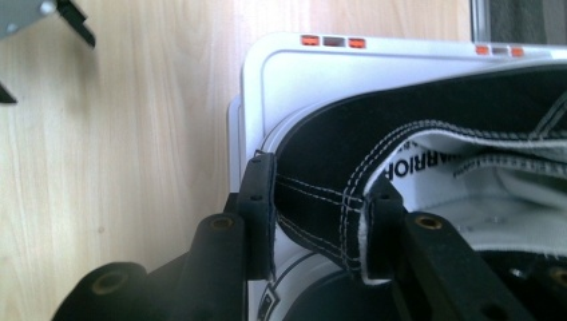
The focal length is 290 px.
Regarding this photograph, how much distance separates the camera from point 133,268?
0.060 meters

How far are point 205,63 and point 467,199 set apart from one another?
265mm

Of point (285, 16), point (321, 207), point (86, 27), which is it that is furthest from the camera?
point (285, 16)

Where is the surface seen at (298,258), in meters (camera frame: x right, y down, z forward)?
(0.007, 0.045, 0.132)

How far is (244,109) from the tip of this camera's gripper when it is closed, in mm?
53

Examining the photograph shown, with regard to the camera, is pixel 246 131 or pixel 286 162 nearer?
pixel 286 162

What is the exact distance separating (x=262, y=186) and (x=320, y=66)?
9.2 cm

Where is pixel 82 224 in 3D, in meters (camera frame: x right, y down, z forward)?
(-0.195, 0.062, 0.280)

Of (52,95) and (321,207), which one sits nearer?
(321,207)

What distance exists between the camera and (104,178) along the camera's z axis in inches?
11.19

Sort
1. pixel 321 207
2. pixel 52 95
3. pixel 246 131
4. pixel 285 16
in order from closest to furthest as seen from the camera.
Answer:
pixel 321 207 < pixel 246 131 < pixel 52 95 < pixel 285 16

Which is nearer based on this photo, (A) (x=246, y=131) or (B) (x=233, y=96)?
(A) (x=246, y=131)

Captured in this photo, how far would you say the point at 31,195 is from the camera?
0.271m

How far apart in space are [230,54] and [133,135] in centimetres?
13.1

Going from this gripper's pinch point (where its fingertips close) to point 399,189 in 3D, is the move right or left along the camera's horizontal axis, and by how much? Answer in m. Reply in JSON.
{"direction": "right", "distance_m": 0.048}

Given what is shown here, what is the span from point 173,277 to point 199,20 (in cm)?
30.1

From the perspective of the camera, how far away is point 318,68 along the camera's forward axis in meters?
0.153

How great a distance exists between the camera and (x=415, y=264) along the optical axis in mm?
64

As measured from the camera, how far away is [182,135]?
0.300m

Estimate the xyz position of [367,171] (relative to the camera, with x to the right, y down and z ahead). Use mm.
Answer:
(23, 3, 80)

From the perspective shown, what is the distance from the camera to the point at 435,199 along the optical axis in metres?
0.149

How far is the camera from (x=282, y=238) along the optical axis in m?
0.134

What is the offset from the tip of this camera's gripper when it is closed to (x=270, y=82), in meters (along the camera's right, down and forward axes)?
(-0.015, -0.046, 0.035)

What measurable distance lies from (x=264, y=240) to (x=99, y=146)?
0.891ft

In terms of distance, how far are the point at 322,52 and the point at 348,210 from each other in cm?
10.1

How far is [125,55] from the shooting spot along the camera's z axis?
287 millimetres

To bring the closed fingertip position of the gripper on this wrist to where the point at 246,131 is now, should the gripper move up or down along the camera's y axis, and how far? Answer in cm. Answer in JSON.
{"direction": "up", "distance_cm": 2.1}
